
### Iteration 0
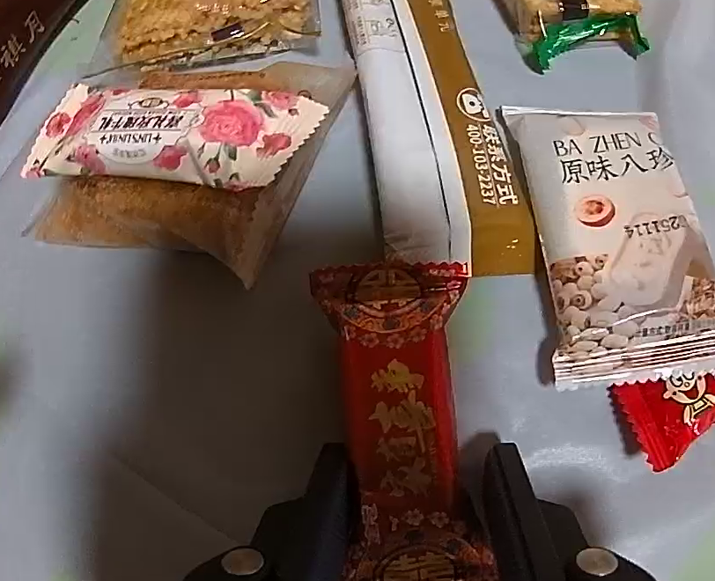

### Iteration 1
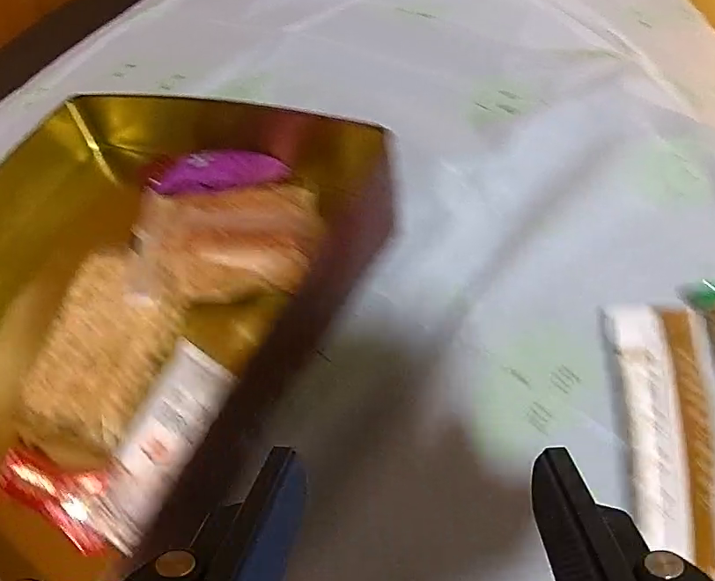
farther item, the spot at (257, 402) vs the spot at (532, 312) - The spot at (532, 312)
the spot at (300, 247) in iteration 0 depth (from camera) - 14.8 centimetres
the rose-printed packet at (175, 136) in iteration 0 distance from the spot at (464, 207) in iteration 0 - 7.4 centimetres
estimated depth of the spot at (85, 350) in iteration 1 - 23.6 centimetres
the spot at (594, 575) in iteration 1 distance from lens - 6.7 centimetres
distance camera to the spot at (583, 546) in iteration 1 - 7.4 centimetres
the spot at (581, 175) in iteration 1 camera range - 26.7 centimetres
